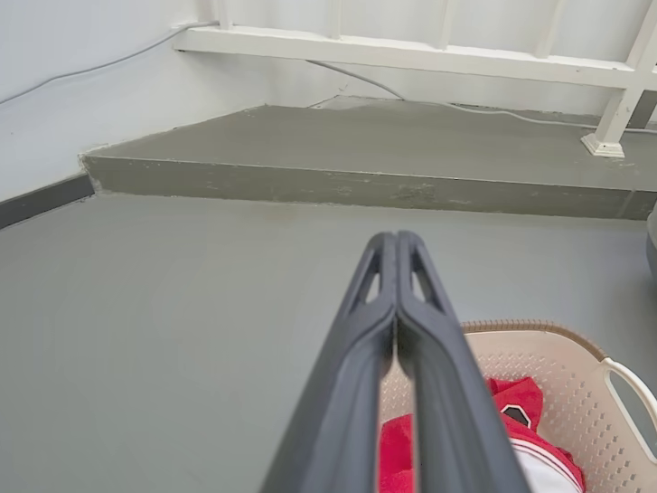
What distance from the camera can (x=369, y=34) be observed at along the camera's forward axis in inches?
36.59

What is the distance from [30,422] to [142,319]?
0.522 ft

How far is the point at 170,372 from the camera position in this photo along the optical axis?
1.834 ft

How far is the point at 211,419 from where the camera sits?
0.52 m

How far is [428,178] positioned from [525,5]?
479mm

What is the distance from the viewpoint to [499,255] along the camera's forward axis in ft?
2.33

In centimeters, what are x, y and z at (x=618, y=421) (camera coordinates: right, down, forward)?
(27.6, 16.8, 39.6)

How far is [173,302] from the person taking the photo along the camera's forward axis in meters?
0.64

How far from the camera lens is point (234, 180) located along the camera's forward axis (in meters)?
0.78

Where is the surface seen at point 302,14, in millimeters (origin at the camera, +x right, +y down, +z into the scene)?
(-53, -465, 867)

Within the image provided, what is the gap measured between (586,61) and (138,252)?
32.57 inches

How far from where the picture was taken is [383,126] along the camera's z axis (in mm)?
882

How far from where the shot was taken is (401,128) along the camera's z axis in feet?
2.89

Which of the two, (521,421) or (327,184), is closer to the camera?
(521,421)

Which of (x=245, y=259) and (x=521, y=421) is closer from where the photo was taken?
(x=521, y=421)

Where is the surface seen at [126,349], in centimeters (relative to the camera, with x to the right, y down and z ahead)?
(-24.9, 12.7, 58.1)

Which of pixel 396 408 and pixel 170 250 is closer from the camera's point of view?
pixel 396 408

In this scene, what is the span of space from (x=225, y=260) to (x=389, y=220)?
0.28 metres

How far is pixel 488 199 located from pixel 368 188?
22.1 centimetres

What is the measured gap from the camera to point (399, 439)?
444 mm

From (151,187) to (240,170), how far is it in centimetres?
16.4
